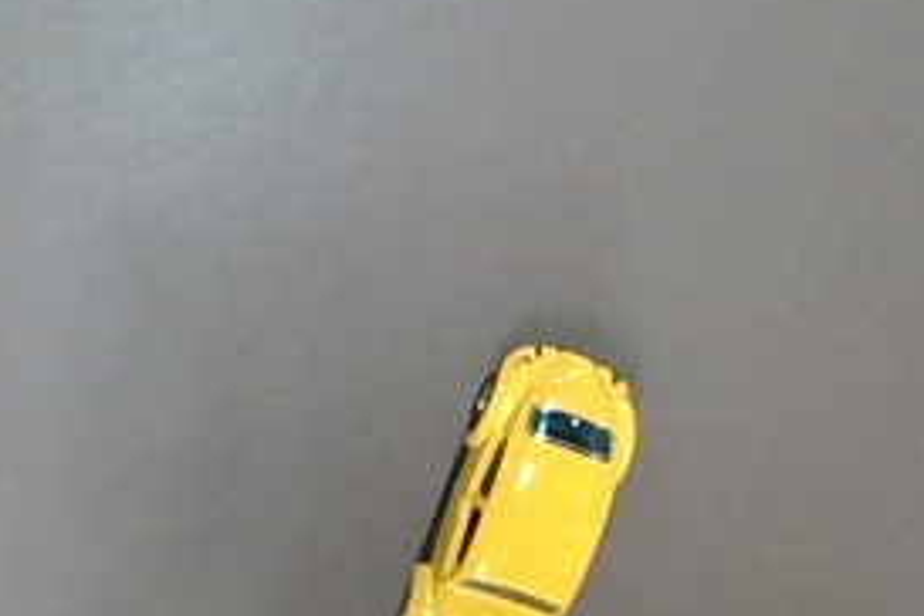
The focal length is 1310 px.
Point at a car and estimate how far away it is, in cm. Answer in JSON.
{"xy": [522, 519], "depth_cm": 37.4}
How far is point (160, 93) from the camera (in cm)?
37.1
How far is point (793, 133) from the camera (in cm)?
39.8
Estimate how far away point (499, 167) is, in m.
0.388
